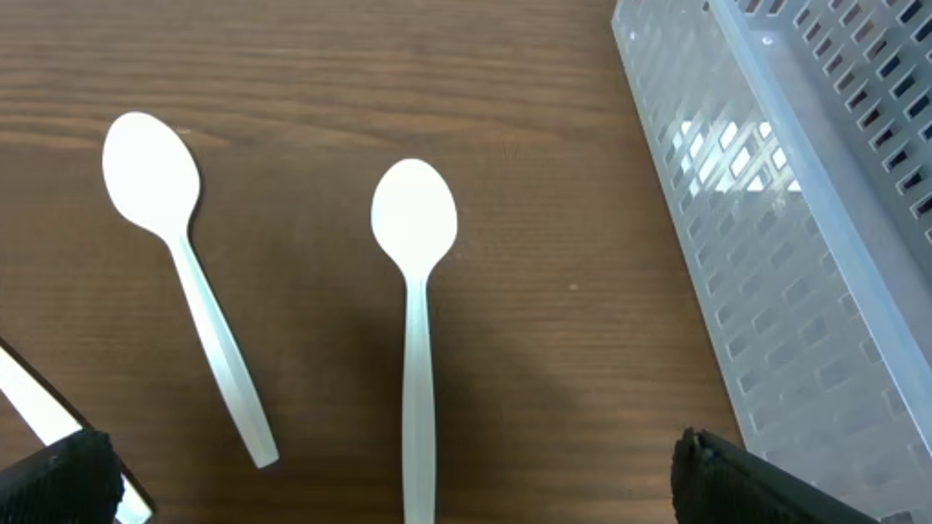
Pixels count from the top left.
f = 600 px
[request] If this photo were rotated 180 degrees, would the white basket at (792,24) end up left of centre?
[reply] yes
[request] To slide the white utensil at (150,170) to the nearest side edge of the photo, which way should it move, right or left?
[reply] left
